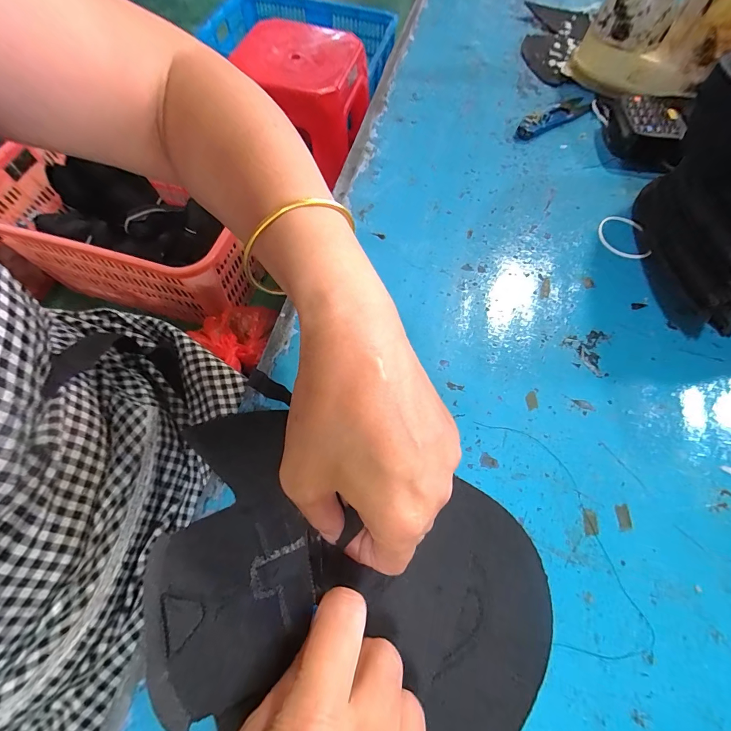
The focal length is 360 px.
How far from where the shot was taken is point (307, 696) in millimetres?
122

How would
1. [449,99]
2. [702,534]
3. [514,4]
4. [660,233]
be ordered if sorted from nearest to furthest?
1. [702,534]
2. [660,233]
3. [449,99]
4. [514,4]

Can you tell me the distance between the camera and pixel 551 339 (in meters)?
0.266

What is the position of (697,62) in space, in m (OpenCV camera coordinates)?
(0.332, -0.303, 0.360)

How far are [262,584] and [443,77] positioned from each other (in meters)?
0.520

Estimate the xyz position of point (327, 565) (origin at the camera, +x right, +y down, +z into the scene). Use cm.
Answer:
(-2.1, 11.0, 19.7)

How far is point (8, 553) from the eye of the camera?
196mm

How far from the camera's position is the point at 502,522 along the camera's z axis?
0.210 meters

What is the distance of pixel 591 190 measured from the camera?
1.109ft

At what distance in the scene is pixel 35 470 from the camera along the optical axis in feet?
0.715

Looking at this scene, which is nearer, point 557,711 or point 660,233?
point 557,711

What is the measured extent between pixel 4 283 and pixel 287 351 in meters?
0.151

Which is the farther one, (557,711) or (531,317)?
(531,317)

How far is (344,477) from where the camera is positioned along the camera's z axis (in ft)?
0.475

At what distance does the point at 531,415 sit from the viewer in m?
0.241

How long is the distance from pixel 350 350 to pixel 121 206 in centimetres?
130.3

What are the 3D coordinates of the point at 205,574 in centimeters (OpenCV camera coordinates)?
(-8.5, 11.1, 19.1)

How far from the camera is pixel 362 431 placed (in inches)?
5.43

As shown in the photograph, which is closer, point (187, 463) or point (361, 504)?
point (361, 504)

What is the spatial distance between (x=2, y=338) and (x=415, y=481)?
206 mm

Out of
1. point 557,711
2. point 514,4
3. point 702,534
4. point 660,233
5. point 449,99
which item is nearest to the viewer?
point 557,711

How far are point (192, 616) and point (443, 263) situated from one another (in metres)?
0.280

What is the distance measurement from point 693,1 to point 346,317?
1.874 ft
